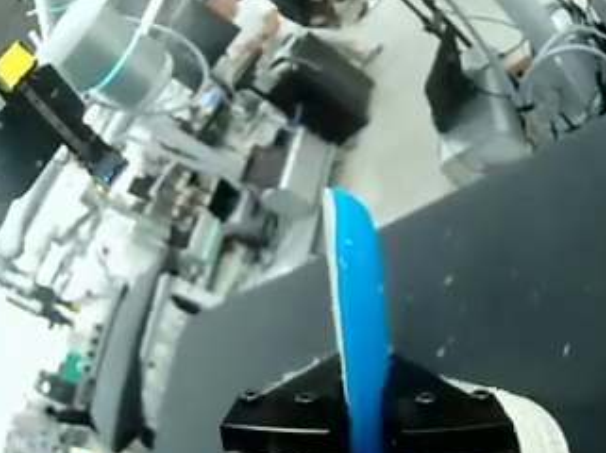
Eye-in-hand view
**Need to know the nearer one: point (338, 146) or point (401, 344).
[A] point (401, 344)
[B] point (338, 146)**
[A] point (401, 344)

**Need to know the nearer one: point (403, 29) or point (63, 185).
[A] point (63, 185)
[B] point (403, 29)**
[A] point (63, 185)

**Need to know the nearer one: point (363, 74) or point (119, 138).
[A] point (363, 74)
[B] point (119, 138)**
[B] point (119, 138)

**For this image, determine the depth of point (578, 293).
[A] 0.5 ft
[B] 0.3 ft**
[A] 0.5 ft

**Straight-line distance, point (401, 344) to point (63, 185)?
[A] 6.6 ft
[B] 0.7 ft
[C] 3.1 ft
[D] 1.4 ft**
[A] 6.6 ft

**From point (403, 29), how far is point (119, 138)?
[A] 6.1 ft
[B] 4.2 ft
[C] 2.8 ft**
[A] 6.1 ft

**Measure the straight-line distance from point (578, 293) to point (338, 146).
[A] 1.0 ft
[B] 7.0 ft
[C] 3.6 ft
[D] 1.9 ft**
[B] 7.0 ft

